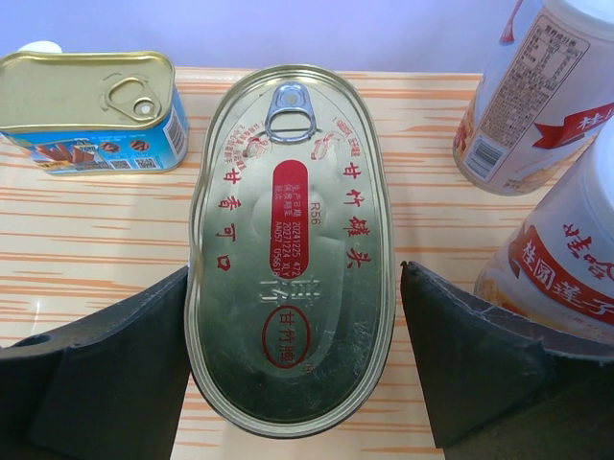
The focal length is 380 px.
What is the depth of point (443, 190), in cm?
23.6
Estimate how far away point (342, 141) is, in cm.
12.2
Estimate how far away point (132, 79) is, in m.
0.210
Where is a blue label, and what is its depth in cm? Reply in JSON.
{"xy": [158, 148], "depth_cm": 21.9}
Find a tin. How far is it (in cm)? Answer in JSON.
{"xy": [291, 302], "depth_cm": 10.7}
